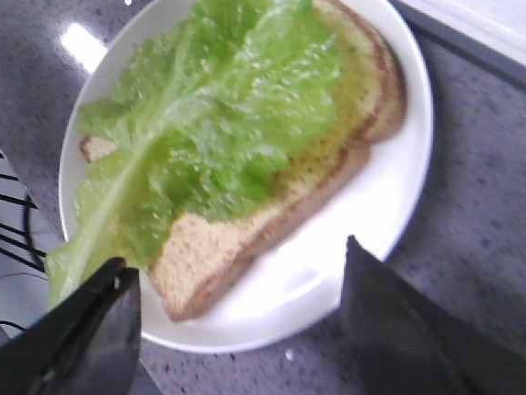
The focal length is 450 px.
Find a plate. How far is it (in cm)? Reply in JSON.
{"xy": [291, 286], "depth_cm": 18.4}
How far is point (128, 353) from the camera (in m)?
0.105
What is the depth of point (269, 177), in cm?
17.6
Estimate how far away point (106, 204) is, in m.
0.188
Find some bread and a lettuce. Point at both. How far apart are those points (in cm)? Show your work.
Bread: pixel (206, 256), depth ≈ 18.8 cm
Lettuce: pixel (218, 98), depth ≈ 18.3 cm
Difference in the image plane ≈ 6.5 cm
Depth difference = 18.8 − 18.3 = 0.5 cm
Total distance = √(difference in the image plane² + depth difference²) = √(6.5² + 0.5²) = 6.5 cm
